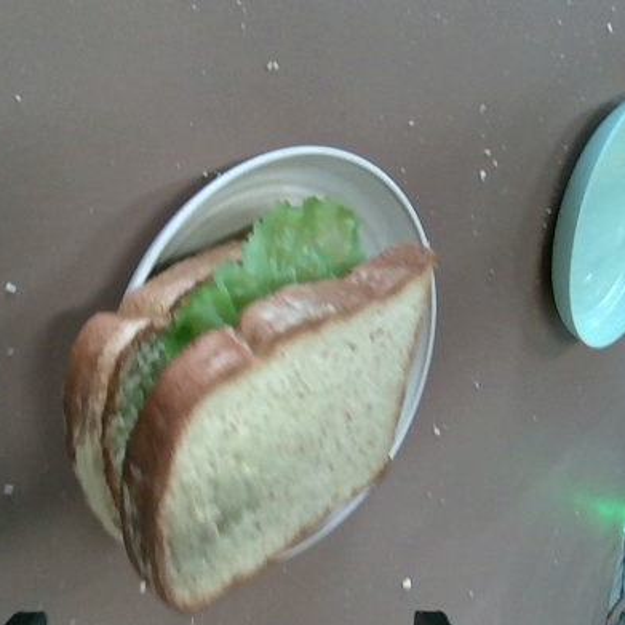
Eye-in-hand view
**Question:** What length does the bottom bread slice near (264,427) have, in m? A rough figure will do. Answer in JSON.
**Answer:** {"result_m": 0.14}

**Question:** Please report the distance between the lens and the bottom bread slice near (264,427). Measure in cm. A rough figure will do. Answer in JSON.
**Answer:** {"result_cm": 20}

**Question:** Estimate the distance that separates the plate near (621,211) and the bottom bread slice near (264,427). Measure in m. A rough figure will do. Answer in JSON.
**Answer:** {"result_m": 0.46}

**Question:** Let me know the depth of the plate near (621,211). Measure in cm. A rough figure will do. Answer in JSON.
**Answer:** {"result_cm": 51}

